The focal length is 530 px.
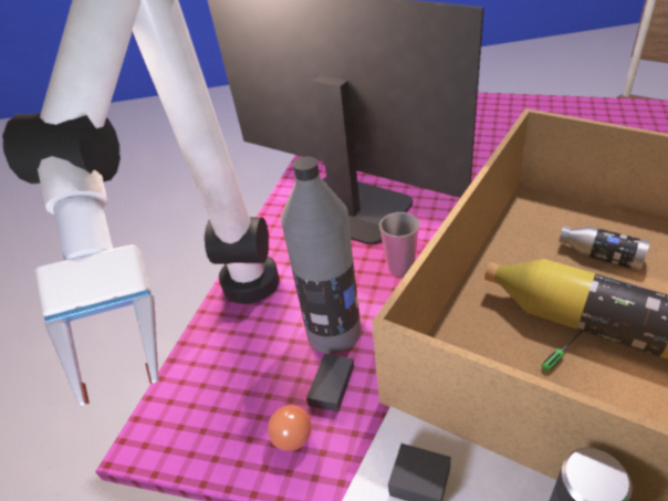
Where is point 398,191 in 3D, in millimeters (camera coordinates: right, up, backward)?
(140, 124, -1114)

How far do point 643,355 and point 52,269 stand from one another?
76.4 centimetres

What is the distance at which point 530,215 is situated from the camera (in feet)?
3.288

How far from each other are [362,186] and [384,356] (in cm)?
54.4

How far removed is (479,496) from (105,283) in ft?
1.591

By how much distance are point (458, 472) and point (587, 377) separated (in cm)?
23.9

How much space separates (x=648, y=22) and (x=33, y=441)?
245.3 centimetres

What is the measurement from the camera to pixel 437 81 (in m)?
0.796

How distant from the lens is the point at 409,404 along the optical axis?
692mm

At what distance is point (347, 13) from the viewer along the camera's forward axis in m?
0.815

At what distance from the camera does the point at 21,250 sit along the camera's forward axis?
241.6 centimetres

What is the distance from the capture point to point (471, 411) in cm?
62.4

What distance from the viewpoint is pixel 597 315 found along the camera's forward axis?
2.348 ft

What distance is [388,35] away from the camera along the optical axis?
2.617 ft

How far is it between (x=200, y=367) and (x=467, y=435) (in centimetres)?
41.0

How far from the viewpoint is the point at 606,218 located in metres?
0.969

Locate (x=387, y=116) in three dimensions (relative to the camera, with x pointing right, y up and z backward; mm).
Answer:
(93, 226, -888)

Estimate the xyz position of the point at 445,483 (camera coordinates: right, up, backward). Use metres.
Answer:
(0.133, -0.277, -0.609)
